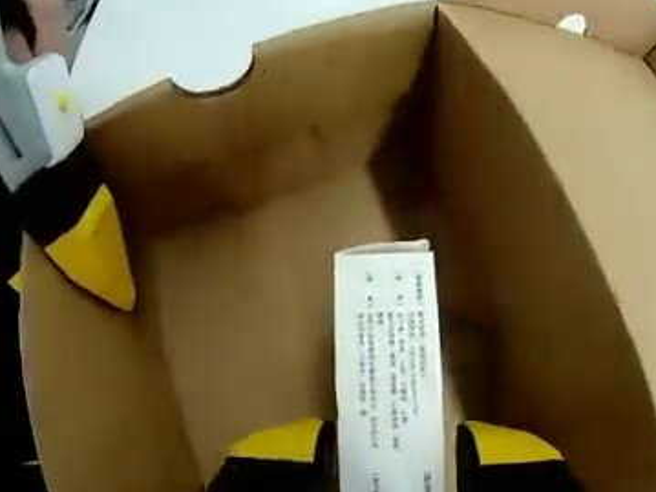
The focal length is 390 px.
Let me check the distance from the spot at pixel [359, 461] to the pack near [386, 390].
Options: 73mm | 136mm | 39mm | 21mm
21mm
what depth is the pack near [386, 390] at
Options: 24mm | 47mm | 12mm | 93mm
93mm
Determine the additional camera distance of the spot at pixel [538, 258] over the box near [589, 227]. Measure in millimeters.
21mm
